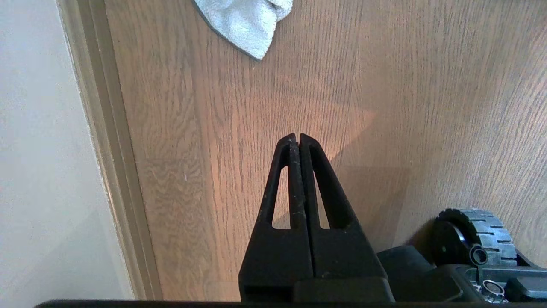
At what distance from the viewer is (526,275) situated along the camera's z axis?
0.36 metres

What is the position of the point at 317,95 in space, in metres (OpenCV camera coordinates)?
(0.070, -0.104, 0.449)

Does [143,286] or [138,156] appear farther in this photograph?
[143,286]

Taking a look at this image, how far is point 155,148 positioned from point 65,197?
16.0 centimetres

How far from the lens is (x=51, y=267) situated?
34.7cm

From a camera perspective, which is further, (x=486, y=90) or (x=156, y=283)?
(x=156, y=283)

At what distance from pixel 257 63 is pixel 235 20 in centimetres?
7.1

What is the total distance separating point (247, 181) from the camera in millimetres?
515

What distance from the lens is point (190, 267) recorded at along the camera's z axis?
0.61 m

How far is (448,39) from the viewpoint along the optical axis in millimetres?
411

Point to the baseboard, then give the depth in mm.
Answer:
(108, 140), 419 mm

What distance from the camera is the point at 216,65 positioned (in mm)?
431

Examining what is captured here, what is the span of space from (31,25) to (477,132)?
2.097ft

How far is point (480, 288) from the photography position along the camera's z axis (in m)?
0.35

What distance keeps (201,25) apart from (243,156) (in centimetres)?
21.8

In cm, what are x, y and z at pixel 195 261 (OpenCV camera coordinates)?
(-16.9, 22.0, 59.9)

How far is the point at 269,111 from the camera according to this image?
1.513ft

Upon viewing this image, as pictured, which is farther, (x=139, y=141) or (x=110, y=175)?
(x=139, y=141)
